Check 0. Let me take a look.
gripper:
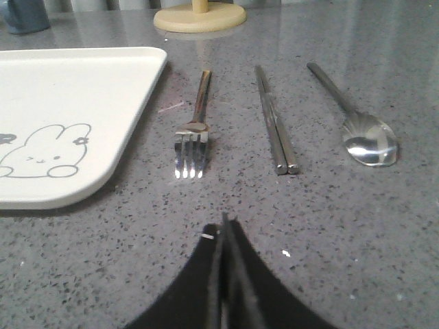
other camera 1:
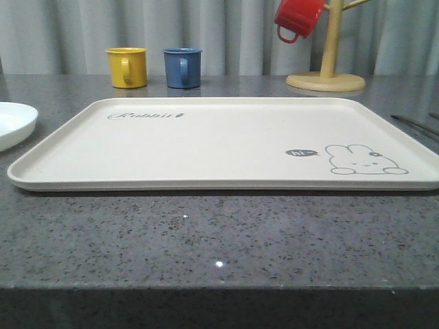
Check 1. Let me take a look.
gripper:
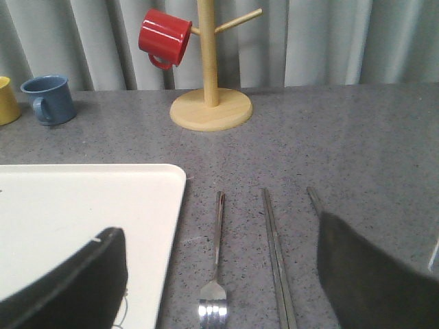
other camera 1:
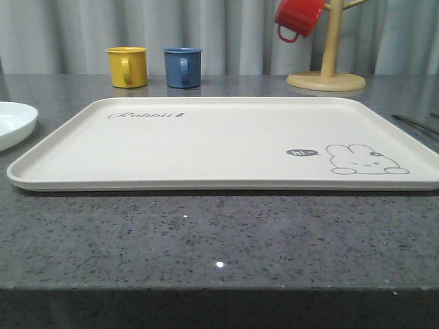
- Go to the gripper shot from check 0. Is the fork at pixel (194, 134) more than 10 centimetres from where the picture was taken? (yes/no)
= yes
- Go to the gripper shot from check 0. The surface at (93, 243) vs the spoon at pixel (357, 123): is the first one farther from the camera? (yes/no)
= no
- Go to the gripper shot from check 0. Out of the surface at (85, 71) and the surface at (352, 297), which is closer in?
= surface at (352, 297)
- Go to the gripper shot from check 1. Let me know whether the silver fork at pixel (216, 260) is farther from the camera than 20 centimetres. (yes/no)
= yes
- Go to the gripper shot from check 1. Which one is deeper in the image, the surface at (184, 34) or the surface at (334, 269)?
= surface at (184, 34)
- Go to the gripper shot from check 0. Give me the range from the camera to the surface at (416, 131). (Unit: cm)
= 25.1
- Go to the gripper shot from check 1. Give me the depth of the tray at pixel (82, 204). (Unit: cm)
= 41.8
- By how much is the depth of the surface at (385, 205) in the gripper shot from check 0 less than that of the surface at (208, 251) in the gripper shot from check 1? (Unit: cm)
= 16.4
